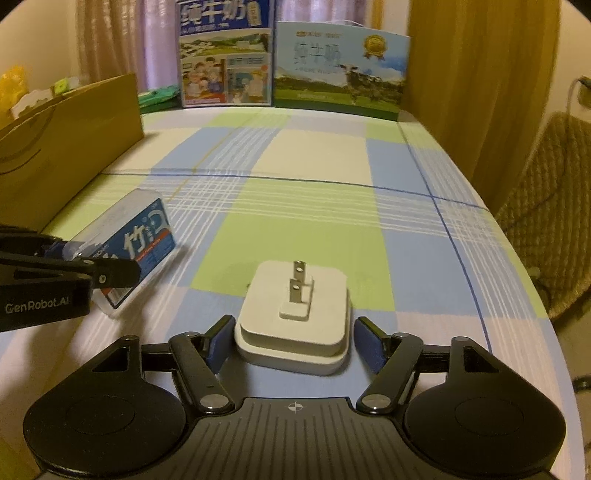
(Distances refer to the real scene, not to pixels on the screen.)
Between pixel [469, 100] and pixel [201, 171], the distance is 72 cm.
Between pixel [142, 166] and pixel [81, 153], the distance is 10 cm.
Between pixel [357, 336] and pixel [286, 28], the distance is 57 cm.
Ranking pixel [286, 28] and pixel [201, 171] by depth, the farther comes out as pixel [286, 28].
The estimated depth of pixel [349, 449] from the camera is 4 cm.
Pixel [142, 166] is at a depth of 34 cm.
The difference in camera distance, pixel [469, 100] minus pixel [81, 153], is 28 cm.
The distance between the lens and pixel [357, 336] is 13 cm.
